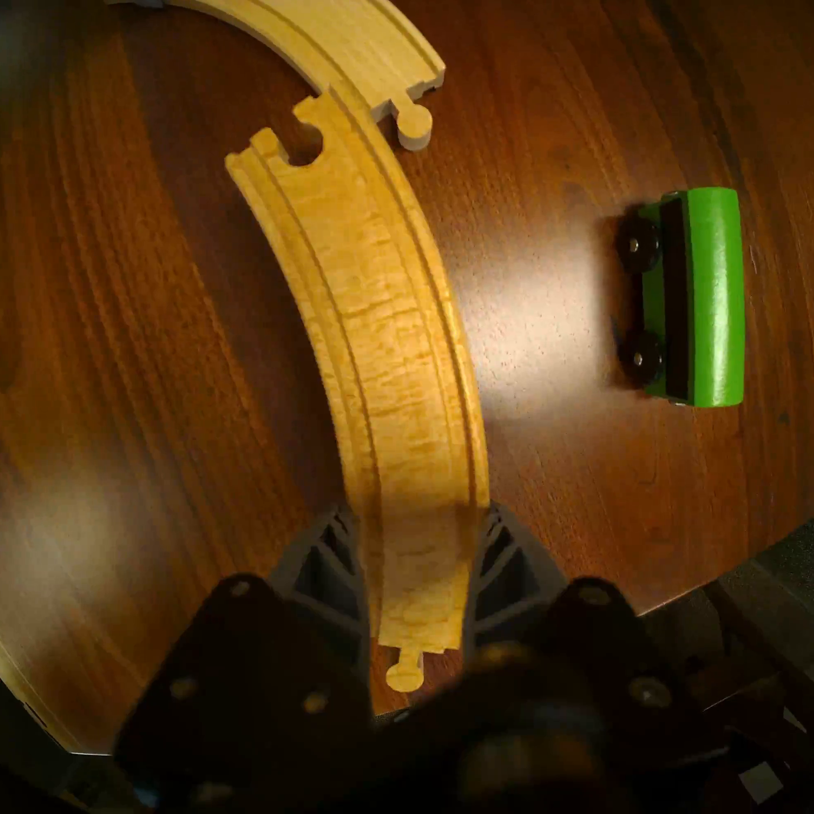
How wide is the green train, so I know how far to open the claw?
about 3.5 cm
